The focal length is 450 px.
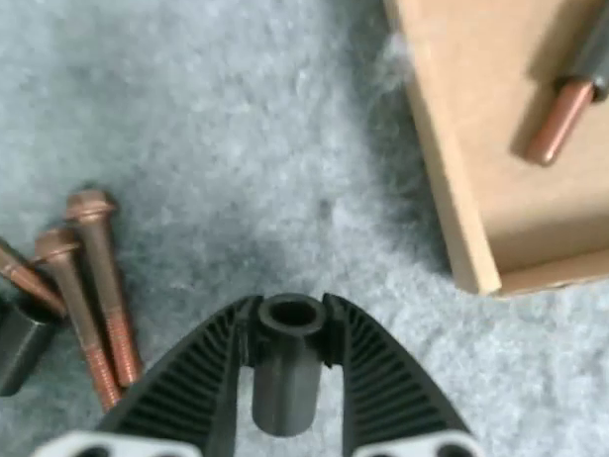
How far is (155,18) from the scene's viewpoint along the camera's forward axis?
179 mm

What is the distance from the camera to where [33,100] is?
0.610 feet

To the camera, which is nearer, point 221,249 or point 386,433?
point 386,433

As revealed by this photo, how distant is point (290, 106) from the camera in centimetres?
16.8

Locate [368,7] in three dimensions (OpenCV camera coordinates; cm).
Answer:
(2.4, -8.2, 16.5)

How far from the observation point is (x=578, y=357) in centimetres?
14.9

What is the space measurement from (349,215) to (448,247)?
36 mm

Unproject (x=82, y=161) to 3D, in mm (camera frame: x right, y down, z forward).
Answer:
(-88, -27, 181)

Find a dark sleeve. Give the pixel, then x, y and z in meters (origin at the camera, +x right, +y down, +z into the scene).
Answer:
(288, 368), at (-0.004, 0.036, 0.115)

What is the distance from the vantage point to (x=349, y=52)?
0.165 metres

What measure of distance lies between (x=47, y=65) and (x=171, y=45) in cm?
5.4

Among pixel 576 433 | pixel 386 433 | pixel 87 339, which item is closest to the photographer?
pixel 386 433

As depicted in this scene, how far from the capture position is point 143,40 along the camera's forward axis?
0.179 meters

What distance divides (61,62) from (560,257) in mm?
204

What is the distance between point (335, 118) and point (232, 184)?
46mm

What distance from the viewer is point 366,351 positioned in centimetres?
10.3

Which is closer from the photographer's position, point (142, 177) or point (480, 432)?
point (480, 432)

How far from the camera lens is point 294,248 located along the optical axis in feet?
0.543
